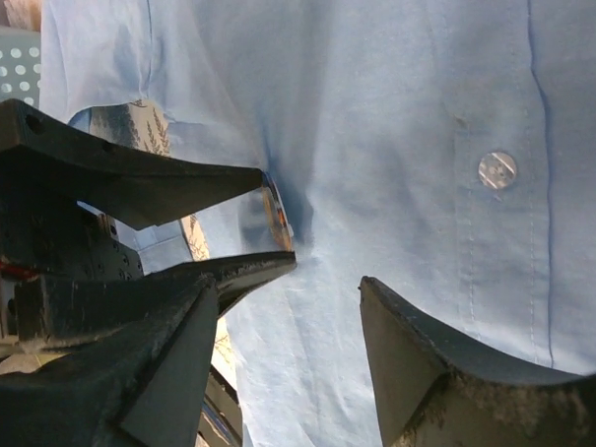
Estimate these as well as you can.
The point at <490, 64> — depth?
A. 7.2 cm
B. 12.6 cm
B.
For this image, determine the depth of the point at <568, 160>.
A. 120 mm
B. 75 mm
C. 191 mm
A.
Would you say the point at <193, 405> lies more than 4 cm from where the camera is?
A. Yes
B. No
A.
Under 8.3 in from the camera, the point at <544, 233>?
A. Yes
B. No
A.
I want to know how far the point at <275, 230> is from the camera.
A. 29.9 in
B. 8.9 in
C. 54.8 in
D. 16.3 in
B.
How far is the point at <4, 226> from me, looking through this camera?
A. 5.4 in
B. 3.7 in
A.
